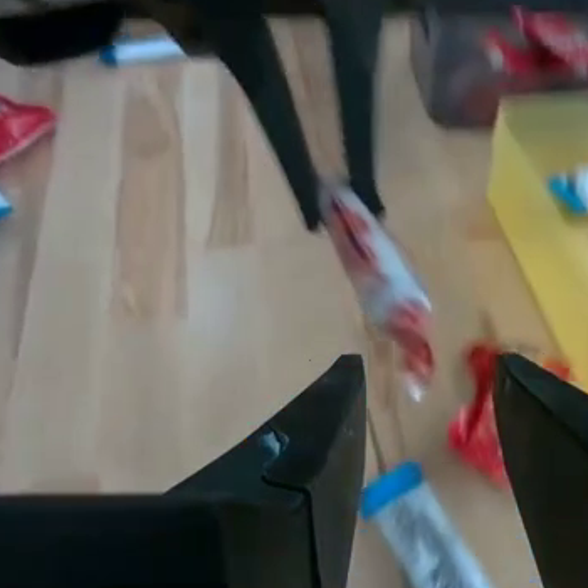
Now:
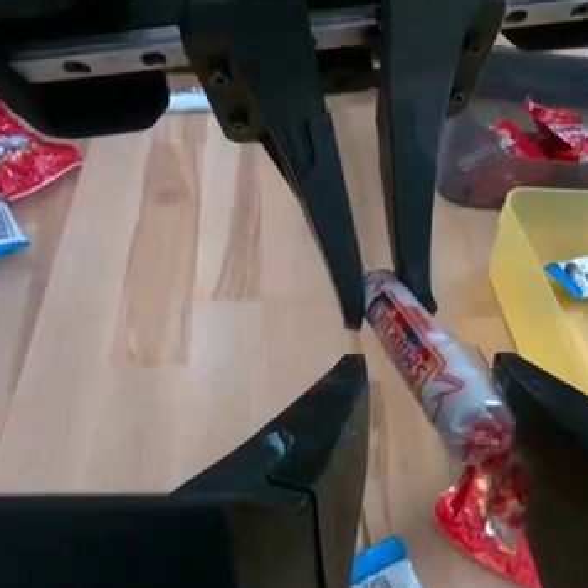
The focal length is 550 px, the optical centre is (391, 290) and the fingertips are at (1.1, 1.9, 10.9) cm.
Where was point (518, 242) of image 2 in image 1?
[516, 162]
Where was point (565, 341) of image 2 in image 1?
[573, 260]
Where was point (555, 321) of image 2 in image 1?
[561, 240]
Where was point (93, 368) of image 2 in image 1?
[92, 329]
